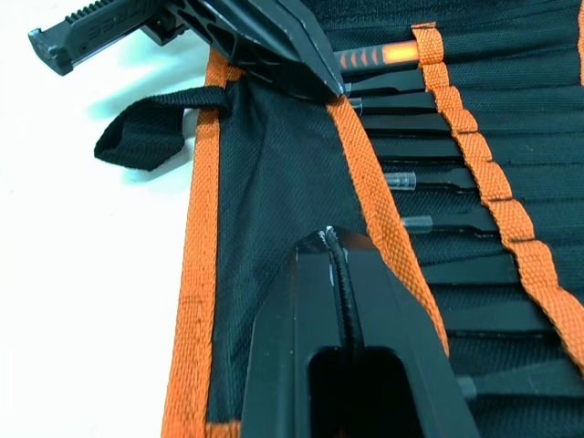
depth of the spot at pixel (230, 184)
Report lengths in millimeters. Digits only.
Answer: 117
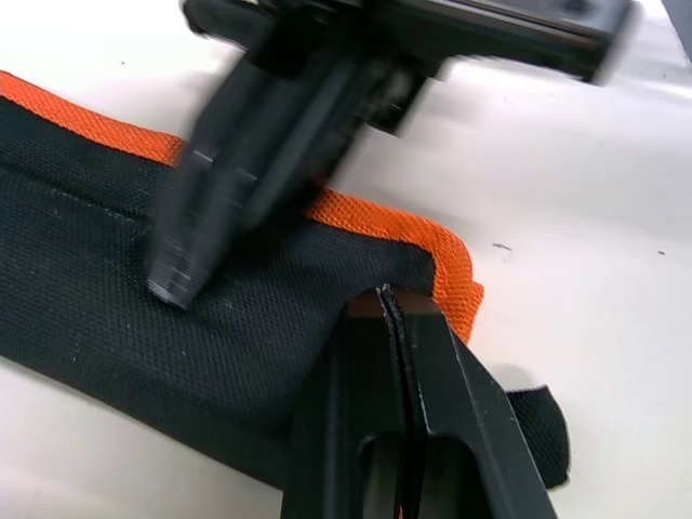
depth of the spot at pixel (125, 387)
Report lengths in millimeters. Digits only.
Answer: 87
